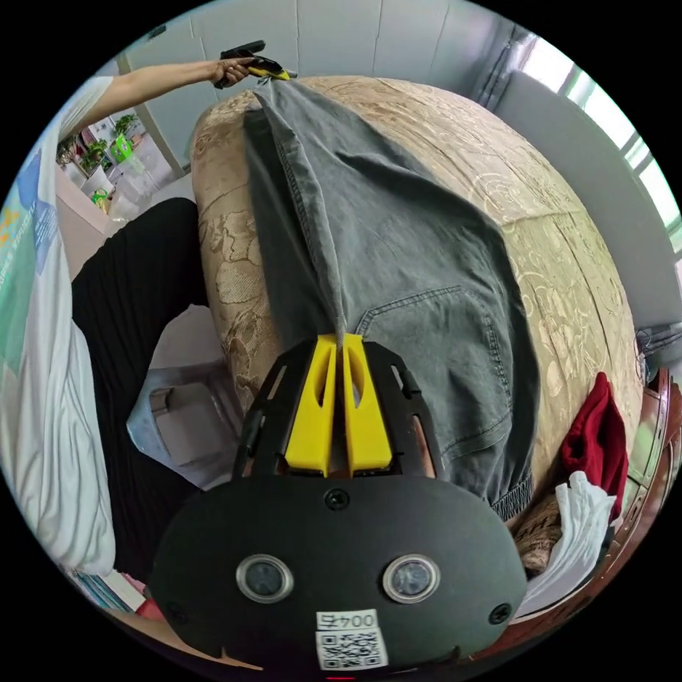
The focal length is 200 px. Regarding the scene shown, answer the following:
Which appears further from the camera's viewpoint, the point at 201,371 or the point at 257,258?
the point at 201,371

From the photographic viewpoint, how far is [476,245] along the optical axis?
0.250m

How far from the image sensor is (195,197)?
0.282 metres

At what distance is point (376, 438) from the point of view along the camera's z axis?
6.6cm

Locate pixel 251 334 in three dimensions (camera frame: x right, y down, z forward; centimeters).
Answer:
(-10.9, -0.9, 23.1)

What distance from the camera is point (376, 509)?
41mm

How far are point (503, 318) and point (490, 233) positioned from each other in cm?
13.5

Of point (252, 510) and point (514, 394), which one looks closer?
point (252, 510)

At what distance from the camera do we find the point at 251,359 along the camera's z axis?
23.1 cm

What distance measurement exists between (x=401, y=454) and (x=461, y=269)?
27.6cm

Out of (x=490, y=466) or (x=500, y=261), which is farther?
(x=500, y=261)

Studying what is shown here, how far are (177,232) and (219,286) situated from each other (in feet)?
0.562

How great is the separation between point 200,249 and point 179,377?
0.425m

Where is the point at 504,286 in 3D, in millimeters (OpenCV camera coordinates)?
(253, -86, 248)

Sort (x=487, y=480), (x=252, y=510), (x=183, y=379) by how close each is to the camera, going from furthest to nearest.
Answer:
(x=183, y=379)
(x=487, y=480)
(x=252, y=510)

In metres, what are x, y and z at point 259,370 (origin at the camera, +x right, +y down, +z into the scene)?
(-0.097, 0.034, 0.228)

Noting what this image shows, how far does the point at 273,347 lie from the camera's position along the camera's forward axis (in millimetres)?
227

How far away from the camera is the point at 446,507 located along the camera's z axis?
3.9 cm

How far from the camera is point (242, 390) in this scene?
24.0 centimetres

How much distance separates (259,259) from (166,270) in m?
0.195

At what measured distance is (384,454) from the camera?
6.1 centimetres

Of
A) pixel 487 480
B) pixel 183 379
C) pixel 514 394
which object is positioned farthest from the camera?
pixel 183 379
